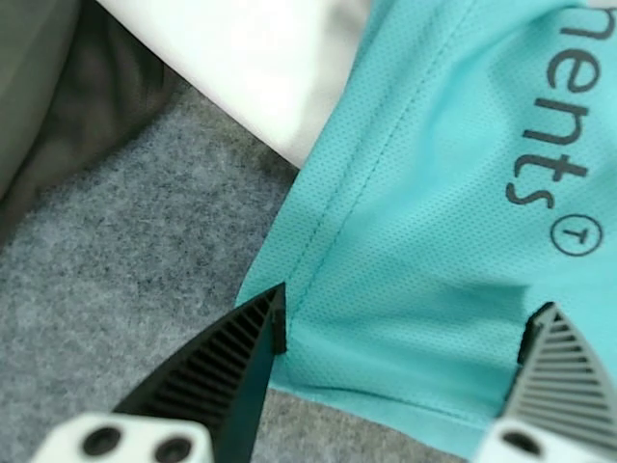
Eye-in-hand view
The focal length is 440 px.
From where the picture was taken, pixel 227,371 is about 4 inches away.
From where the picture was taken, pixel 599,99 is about 5 inches away.
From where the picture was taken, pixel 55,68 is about 5 inches away.
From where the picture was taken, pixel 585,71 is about 5 inches away.
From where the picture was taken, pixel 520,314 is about 5 inches away.
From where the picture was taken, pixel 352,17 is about 5 inches away.
